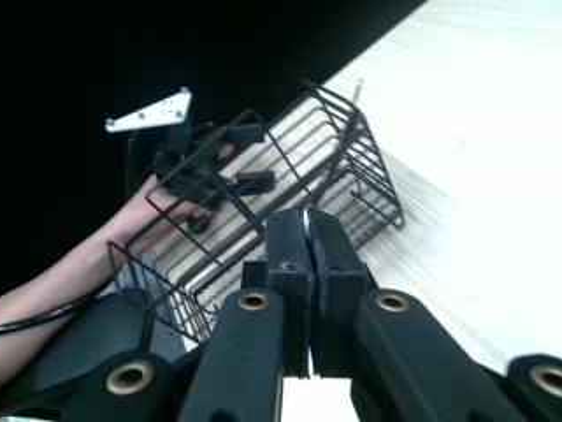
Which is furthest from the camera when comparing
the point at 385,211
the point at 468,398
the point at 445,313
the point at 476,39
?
the point at 476,39

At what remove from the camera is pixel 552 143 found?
0.334 meters

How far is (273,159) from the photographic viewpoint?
1.639 feet

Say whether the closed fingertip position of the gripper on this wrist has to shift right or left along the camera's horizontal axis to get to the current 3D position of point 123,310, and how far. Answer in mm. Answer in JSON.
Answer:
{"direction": "left", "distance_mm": 172}

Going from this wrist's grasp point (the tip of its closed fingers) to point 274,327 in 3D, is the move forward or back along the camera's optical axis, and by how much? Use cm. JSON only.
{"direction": "back", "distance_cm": 4.8}

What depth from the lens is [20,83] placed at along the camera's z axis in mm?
878

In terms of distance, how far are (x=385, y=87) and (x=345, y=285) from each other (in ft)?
1.466

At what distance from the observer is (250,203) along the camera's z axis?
0.462m

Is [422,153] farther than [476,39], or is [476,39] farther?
[476,39]

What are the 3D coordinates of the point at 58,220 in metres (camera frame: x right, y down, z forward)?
(-0.694, 0.030, 1.153)

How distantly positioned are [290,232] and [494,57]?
1.408 ft

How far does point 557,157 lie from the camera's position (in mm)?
325

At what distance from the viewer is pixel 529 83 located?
14.95 inches

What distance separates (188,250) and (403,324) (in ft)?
1.400

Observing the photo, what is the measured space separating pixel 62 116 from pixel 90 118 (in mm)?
68

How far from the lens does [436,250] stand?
0.327 metres

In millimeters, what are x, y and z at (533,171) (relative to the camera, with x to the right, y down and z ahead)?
(210, -33, 328)

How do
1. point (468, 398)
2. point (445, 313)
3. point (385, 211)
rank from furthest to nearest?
point (385, 211) > point (445, 313) > point (468, 398)

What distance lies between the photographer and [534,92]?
0.372 meters

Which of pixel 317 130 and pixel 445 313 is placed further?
pixel 317 130

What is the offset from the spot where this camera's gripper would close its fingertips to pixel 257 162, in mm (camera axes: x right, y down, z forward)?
(-35, -71, 395)

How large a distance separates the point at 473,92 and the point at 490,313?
240 millimetres

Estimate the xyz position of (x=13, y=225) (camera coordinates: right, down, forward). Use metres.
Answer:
(-0.795, 0.044, 1.086)

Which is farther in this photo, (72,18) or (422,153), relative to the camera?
(72,18)

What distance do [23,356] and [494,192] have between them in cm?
50.2

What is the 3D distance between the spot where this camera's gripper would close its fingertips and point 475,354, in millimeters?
225

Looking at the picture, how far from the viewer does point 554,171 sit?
1.049ft
